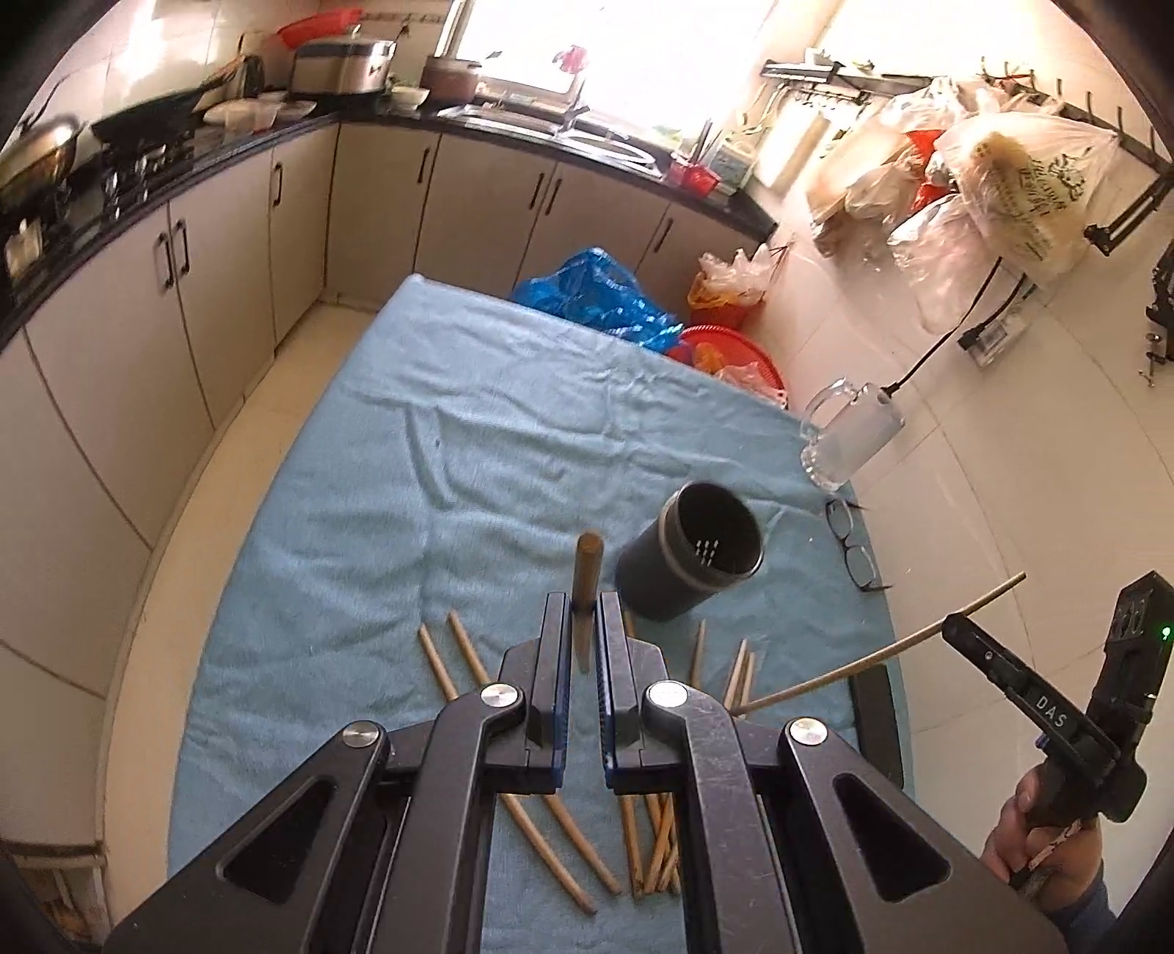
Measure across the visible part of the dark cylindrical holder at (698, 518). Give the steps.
Real span: about 12.3 cm
Opposite edges: (616, 586), (751, 513)
Apparent span = sqrt((751 - 616)^2 + (586 - 513)^2) = 153 px
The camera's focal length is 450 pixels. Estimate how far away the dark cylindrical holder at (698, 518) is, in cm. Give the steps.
Depth = focal length * real span / apparent span = 450 * 12.3 / 153 = 36.2 cm
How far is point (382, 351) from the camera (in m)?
0.423
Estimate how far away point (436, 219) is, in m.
1.205
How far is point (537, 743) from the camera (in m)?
0.069
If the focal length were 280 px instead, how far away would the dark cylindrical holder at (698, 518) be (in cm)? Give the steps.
Depth = focal length * real span / apparent span = 280 * 12.3 / 153 = 22.5 cm
